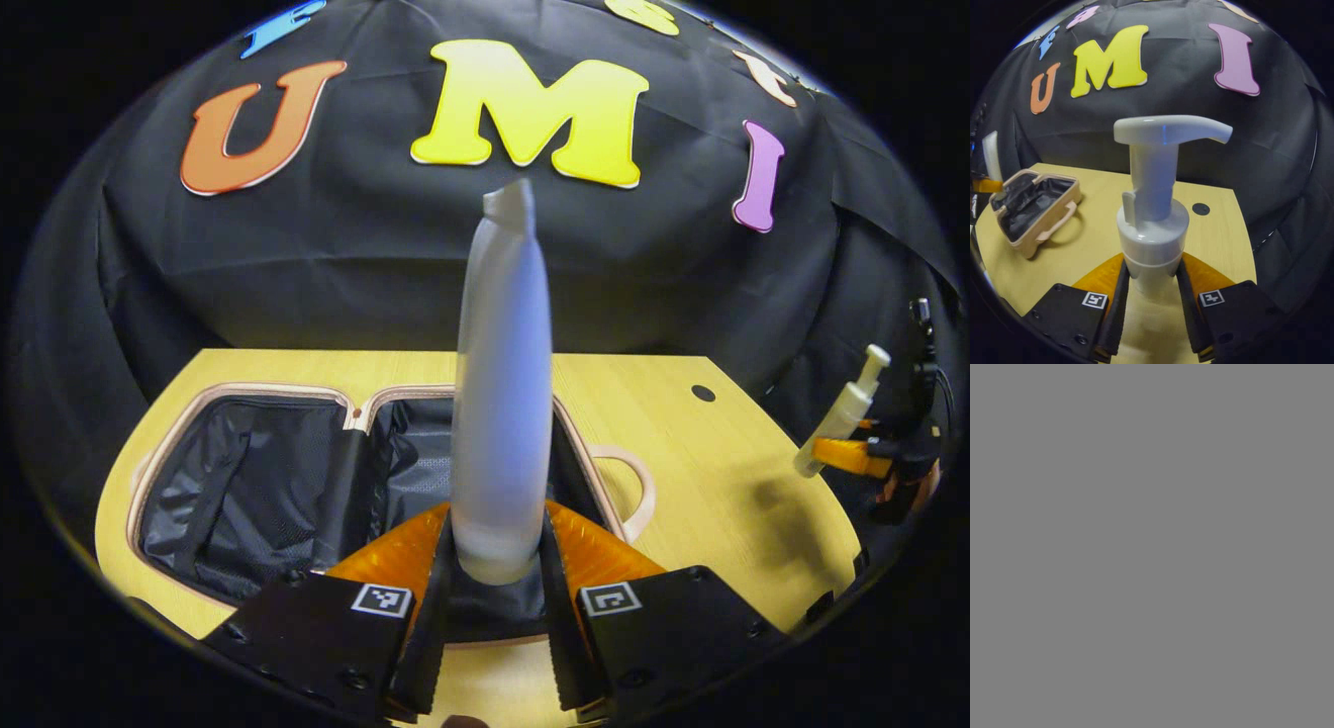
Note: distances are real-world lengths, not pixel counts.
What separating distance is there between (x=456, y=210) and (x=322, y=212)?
19.6 centimetres

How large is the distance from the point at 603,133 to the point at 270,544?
26.39 inches

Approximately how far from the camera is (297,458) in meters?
0.258

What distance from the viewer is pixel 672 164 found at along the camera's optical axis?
35.7 centimetres

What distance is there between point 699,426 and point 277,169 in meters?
0.799

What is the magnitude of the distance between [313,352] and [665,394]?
0.617 meters

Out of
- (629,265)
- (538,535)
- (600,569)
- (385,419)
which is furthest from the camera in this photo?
(629,265)

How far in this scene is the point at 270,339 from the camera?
1.572 feet

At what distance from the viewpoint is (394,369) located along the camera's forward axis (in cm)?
49.0

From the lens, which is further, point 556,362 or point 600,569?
point 556,362

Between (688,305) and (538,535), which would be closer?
(538,535)

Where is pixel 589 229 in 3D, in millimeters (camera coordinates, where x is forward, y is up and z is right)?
(427, 231, 155)

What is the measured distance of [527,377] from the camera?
87 millimetres

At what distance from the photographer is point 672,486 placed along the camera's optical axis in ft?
1.065

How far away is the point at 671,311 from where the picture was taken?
1.726 ft

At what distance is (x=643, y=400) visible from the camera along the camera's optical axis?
474 mm

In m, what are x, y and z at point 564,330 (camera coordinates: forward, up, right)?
(0.541, 0.065, 0.137)

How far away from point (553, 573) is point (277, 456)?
28.8cm

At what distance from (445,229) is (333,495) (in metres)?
0.391

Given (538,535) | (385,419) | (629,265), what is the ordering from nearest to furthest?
(538,535), (385,419), (629,265)

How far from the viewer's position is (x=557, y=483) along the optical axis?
0.969ft

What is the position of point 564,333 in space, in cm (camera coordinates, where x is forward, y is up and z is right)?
(54.5, 5.9, 14.0)

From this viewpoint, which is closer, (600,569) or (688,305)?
(600,569)
